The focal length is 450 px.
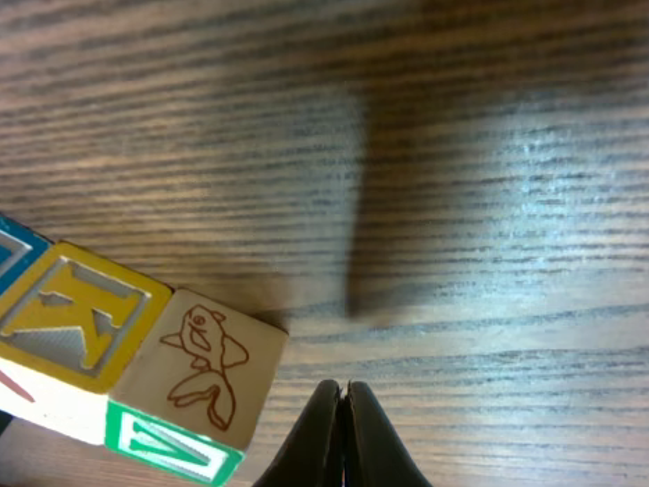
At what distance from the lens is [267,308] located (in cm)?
10.8

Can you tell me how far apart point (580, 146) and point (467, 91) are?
19 millimetres

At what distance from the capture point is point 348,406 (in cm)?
8.3

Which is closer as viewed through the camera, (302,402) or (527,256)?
(527,256)

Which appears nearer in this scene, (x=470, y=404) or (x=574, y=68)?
(x=574, y=68)

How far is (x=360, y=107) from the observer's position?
0.225ft

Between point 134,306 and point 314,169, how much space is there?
57 mm

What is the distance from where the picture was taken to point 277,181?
8.2 centimetres

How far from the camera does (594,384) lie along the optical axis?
0.10 m

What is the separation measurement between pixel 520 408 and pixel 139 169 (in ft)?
0.34

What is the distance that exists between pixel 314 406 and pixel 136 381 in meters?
0.04

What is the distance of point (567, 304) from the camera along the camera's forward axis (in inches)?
3.33

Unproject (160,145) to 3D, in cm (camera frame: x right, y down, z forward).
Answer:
(-3.0, -1.8, 8.3)

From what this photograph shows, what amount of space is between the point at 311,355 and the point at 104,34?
0.08 metres

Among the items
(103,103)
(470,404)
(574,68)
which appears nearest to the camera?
(574,68)

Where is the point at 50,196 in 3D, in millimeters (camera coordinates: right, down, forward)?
(-59, -10, 99)

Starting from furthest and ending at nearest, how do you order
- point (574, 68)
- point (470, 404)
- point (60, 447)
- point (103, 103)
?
point (60, 447), point (470, 404), point (103, 103), point (574, 68)

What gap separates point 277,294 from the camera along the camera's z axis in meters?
0.10

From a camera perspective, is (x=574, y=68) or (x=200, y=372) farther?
(x=200, y=372)

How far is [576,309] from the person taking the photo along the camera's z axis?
0.09 metres

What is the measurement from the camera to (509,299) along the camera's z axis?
0.287 feet

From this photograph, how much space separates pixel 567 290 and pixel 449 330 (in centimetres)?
2.6

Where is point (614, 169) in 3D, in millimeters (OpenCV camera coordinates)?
(43, -11, 65)
